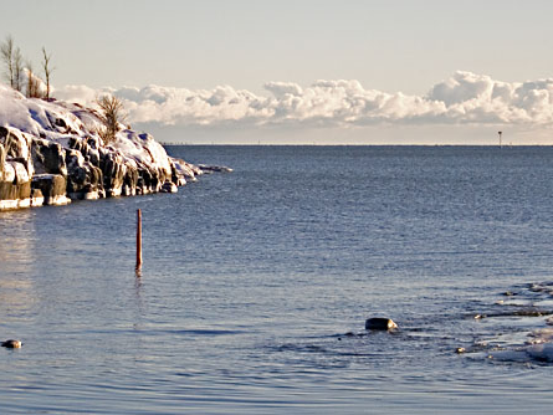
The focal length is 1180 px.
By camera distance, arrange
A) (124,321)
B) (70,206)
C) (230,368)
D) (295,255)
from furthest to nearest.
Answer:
(70,206) → (295,255) → (124,321) → (230,368)

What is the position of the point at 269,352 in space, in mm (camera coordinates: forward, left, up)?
(25013, 160, -3065)

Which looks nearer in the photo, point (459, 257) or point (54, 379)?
point (54, 379)

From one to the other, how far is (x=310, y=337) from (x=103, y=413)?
971 cm

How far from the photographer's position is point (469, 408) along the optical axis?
63.4 feet

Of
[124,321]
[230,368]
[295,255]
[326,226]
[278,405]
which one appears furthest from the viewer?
[326,226]

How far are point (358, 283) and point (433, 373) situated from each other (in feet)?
49.0

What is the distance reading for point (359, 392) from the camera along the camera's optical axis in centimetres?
2074

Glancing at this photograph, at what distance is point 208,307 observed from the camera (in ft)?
103

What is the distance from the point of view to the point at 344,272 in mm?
40952

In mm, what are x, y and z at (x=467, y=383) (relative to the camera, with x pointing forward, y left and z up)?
(21802, -3460, -3195)

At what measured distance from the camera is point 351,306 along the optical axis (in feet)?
107

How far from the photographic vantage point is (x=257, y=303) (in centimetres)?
3253

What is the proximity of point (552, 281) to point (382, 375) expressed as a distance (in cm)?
1770

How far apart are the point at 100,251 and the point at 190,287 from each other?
12.6 m

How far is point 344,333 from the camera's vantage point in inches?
1089

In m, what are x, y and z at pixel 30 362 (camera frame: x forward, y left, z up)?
(22.86, 4.83, -3.05)

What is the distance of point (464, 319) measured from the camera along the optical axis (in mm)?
30266

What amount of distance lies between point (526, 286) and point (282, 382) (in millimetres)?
17689

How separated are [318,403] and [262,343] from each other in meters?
6.66

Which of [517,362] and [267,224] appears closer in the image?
[517,362]

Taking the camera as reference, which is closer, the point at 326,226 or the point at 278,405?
the point at 278,405

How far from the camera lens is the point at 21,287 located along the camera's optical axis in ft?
115
